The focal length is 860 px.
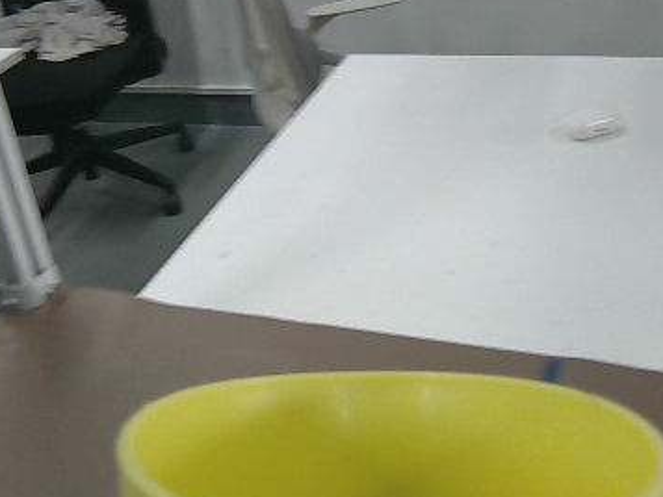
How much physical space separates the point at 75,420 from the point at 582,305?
387 millimetres

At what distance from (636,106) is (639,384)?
0.470m

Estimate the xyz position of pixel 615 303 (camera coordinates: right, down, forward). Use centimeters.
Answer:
(22.1, 4.2, 68.3)

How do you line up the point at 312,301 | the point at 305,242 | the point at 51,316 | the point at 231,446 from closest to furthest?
1. the point at 231,446
2. the point at 51,316
3. the point at 312,301
4. the point at 305,242

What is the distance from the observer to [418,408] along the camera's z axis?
0.118 meters

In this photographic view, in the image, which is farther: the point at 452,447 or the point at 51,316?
the point at 51,316

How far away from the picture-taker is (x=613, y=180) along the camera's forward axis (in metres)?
0.833

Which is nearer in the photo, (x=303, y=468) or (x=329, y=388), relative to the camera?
(x=303, y=468)

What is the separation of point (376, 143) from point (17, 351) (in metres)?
0.467

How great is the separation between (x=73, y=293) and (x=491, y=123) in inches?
19.55

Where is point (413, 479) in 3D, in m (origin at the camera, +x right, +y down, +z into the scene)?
(0.011, 0.030, 0.117)

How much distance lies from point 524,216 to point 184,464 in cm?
72.1

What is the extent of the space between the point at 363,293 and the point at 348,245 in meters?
0.080

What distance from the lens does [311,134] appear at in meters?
0.996

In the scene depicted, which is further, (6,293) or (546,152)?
(546,152)

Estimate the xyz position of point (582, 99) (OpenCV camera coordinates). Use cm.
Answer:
(28.6, -17.1, 98.4)

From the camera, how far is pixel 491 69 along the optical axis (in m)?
1.077

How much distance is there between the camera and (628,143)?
2.920 ft

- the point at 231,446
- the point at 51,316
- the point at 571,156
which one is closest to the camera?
the point at 231,446

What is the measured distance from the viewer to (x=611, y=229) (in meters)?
0.769

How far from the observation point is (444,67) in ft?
3.615

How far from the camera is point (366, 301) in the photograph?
2.344 ft

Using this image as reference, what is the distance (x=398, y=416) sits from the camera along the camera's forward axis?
4.63 inches
